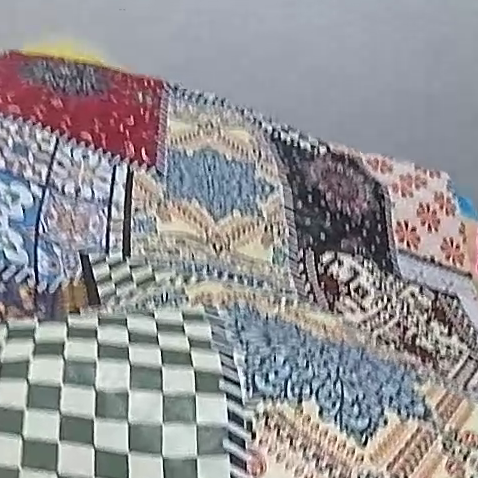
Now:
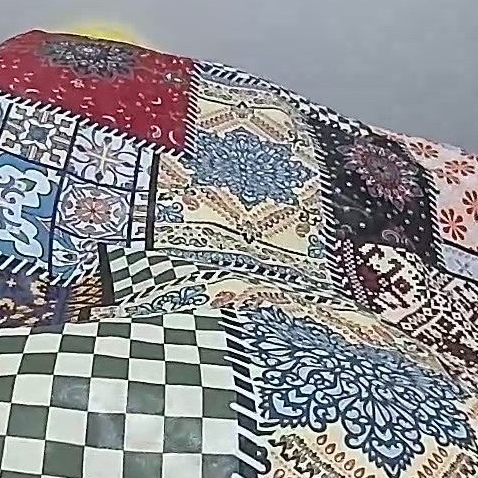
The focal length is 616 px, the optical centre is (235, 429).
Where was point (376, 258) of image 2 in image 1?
[336, 266]
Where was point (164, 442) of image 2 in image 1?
[163, 415]
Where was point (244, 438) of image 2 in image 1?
[232, 412]
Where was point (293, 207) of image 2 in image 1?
[258, 220]
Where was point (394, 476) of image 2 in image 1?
[362, 443]
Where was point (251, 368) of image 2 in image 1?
[234, 355]
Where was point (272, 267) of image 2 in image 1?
[240, 274]
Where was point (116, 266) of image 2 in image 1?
[99, 273]
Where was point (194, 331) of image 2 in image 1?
[182, 323]
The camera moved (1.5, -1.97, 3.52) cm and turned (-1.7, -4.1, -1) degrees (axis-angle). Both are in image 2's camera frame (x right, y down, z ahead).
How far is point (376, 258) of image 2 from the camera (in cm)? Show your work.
In image 1: (336, 266)
Lens distortion: too large to triangulate
Estimated depth ≈ 57.5 cm
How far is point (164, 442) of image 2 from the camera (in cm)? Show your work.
In image 1: (163, 415)
Lens distortion: small
With the camera's turn undone = (163, 415) rotated by (1.7, 4.1, 1) degrees = (208, 396)
Disparity in y = 396 - 442 = -46 px
Pixels from centre = 396 - 429 = -33 px
Depth = (focal length · move down - pixels from centre · move ahead) / disparity = (616 · (-1.97) - (-33) · 3.52) / (-46) = (-1213.52 - (-116.16)) / (-46) = -1097.36 / (-46) = 23.9 cm
